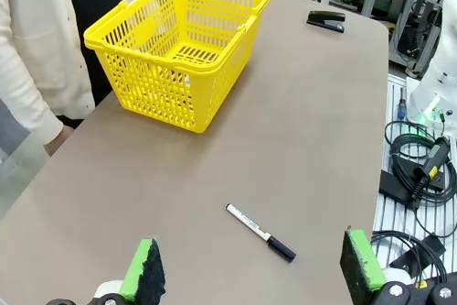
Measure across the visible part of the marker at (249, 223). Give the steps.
Physical span ≈ 13.7 cm
Endpoints: (226, 205), (293, 258)
Span in the image = √((293 − 226)² + (258 − 205)²) = 85 px
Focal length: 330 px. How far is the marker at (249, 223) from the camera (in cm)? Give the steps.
Distance = focal length × physical span / span in the image = 330 × 13.7 / 85 = 53.2 cm
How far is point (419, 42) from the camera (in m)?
2.38
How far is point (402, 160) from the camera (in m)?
0.81
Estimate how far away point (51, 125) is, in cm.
62.3
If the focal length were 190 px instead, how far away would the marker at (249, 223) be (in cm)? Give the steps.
Distance = focal length × physical span / span in the image = 190 × 13.7 / 85 = 30.6 cm
